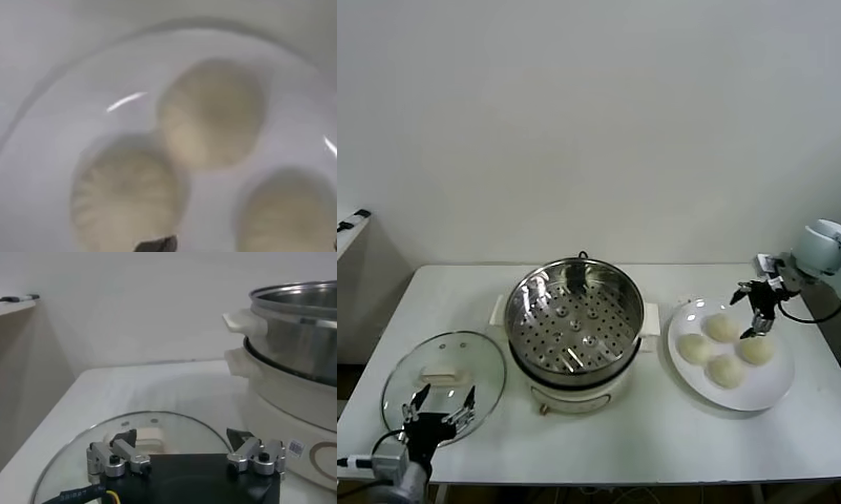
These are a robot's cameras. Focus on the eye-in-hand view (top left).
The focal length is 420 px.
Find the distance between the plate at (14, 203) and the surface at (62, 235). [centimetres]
I get 4.0 centimetres.
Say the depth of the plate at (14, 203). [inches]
About 12.6 inches.
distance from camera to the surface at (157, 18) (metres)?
Depth: 0.349 metres.
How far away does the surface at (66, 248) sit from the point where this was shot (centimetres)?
Approximately 31.7 centimetres.
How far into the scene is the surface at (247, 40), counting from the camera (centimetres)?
It's roughly 31.8 centimetres from the lens.
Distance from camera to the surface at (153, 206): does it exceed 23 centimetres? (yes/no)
Yes.
